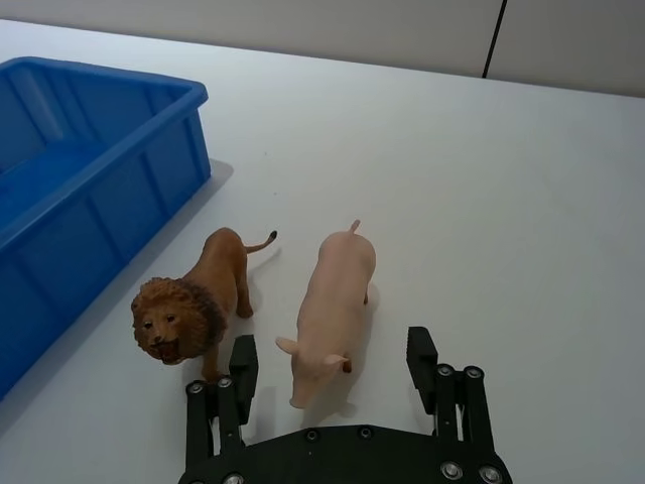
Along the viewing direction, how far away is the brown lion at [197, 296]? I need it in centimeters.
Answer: 16.1
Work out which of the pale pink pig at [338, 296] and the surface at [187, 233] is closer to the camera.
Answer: pale pink pig at [338, 296]
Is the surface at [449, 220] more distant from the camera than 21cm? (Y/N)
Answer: Y
